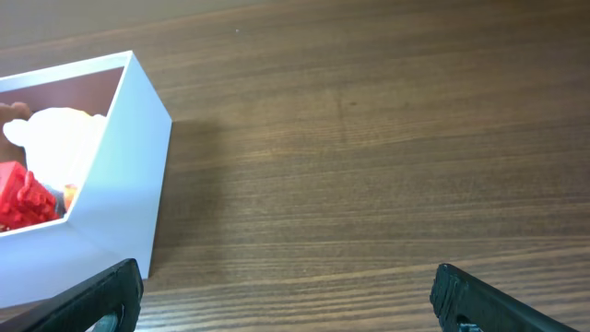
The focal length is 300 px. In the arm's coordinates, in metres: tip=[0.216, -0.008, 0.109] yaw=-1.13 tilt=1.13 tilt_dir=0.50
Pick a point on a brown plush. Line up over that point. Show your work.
Brown plush: at (17, 111)
Where the gripper would land: below the image
Error right in the image ≈ -0.273 m
Error up in the image ≈ 0.184 m
Image right, in the arm's axes = (cos(yaw), sin(yaw)) = (cos(-1.13), sin(-1.13)) = (0.427, -0.904)
Image up, in the arm's axes = (-sin(yaw), cos(yaw)) = (0.904, 0.427)
Move = error right × image right + error up × image up = -0.273 × (0.427, -0.904) + 0.184 × (0.904, 0.427) = (0.050, 0.325) m
Goal = tip + move = (0.216, -0.008) + (0.050, 0.325) = (0.266, 0.317) m
Distance to move = √(0.050² + 0.325²) = 0.329 m
Lined up to begin with (within 0.02 m)? 0.329 ≥ 0.02, so no
